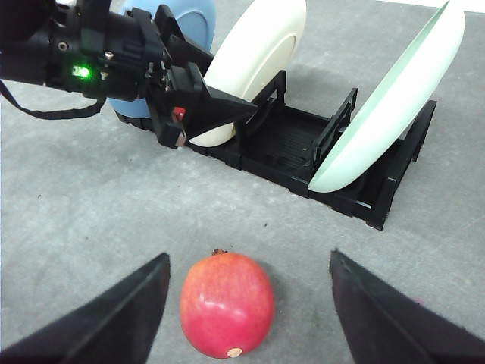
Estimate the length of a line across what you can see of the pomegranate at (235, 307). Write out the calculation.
Real span ≈ 7.5 cm
Opposite edges: (180, 296), (273, 315)
Span in pixels = √((273 − 180)² + (315 − 296)²) = 95 px
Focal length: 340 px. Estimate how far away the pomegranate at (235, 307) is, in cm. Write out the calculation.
Depth = focal length × real span / span in pixels = 340 × 7.5 / 95 = 26.8 cm
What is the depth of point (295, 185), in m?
0.380
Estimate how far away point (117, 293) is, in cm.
9.3
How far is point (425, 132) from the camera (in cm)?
36.1
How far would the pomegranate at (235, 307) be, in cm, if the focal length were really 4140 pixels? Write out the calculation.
Depth = focal length × real span / span in pixels = 4140 × 7.5 / 95 = 326.8 cm
